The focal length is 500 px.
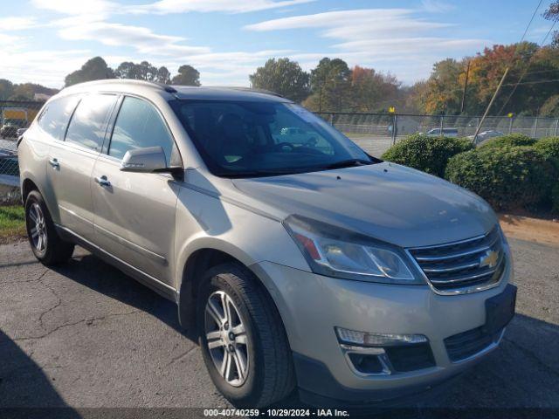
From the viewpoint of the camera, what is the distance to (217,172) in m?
3.17

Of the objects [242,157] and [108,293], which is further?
[108,293]

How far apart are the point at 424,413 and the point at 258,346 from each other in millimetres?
1107

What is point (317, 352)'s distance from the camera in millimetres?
2432

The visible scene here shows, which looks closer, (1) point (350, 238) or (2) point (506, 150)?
(1) point (350, 238)

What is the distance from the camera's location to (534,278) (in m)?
5.15

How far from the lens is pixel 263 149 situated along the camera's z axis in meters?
3.68

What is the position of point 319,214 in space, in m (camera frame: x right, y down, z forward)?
(0.21, 0.03, 2.62)

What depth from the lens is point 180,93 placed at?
382 cm

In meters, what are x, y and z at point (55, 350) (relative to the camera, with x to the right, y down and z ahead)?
(-1.63, 1.03, 3.65)

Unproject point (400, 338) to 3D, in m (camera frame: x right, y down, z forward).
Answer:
(0.58, 0.61, 2.39)

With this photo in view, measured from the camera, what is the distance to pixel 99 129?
13.9 ft

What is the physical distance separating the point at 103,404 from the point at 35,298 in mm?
2029

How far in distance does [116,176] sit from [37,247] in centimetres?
230

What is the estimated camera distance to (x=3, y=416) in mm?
2883

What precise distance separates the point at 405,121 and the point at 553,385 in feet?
63.7

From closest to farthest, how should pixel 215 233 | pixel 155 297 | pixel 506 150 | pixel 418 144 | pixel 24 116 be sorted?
pixel 215 233 → pixel 155 297 → pixel 506 150 → pixel 418 144 → pixel 24 116

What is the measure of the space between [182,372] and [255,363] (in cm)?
95

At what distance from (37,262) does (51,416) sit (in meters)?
3.20

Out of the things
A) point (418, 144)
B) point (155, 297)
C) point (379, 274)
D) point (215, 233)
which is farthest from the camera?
point (418, 144)

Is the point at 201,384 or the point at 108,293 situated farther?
the point at 108,293

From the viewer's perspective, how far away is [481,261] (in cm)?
272

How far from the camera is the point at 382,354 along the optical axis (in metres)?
2.40
